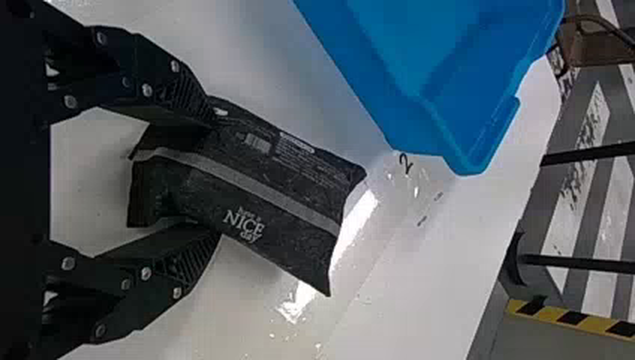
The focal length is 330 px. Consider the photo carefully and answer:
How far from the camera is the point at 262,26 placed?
0.22 metres

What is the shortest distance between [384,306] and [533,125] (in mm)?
357

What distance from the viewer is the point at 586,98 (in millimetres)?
2618

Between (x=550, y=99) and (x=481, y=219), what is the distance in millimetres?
286

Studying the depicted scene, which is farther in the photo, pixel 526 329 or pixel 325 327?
pixel 526 329

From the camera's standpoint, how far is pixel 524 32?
1.117 feet

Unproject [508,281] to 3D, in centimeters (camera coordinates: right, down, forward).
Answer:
(101.9, 56.4, 177.1)

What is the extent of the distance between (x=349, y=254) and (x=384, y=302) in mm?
51

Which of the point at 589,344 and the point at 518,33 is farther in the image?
the point at 589,344

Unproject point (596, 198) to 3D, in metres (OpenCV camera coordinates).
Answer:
(2.186, 0.162, 2.570)

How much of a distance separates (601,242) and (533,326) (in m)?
1.42

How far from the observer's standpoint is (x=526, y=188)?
0.41 metres

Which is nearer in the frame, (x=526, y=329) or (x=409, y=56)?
(x=409, y=56)

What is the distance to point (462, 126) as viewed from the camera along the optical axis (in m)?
0.27

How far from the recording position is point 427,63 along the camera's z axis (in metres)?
0.32

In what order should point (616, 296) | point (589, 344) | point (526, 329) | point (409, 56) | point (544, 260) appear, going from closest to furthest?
point (409, 56), point (589, 344), point (526, 329), point (544, 260), point (616, 296)

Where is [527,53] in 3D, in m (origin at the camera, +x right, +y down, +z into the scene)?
(0.201, -0.123, 0.316)

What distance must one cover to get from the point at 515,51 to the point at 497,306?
1.69 metres

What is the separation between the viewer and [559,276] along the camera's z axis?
2053mm

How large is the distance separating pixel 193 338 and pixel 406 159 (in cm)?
21.0

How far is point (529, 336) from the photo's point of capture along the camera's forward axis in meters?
1.62

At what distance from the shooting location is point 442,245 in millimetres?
303

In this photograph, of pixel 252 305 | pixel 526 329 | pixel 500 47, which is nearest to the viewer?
pixel 252 305
